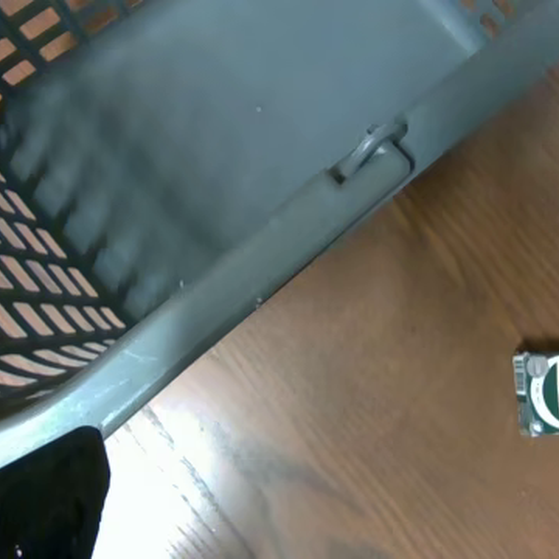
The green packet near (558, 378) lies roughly 13 inches from the fingertips.
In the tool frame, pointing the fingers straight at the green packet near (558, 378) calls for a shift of 6 inches right and 6 inches down.
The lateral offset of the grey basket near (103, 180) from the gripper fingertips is 7 inches left.
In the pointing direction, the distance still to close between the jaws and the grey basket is 12 inches.
